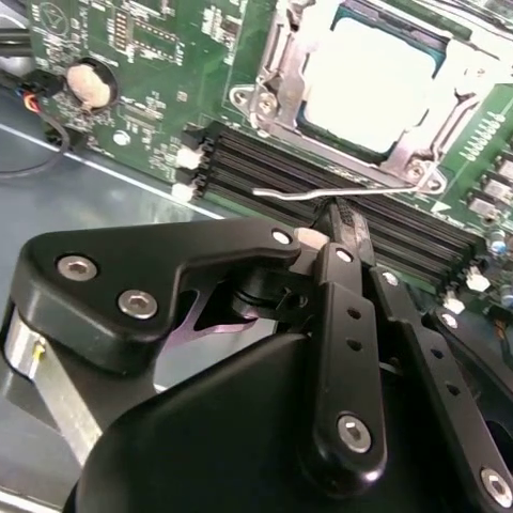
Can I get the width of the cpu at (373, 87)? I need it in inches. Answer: The cpu at (373, 87): about 1.9 in.
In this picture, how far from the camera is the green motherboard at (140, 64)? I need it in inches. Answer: Approximately 7.3 in.
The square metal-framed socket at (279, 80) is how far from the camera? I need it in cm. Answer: 17.0 cm or so.
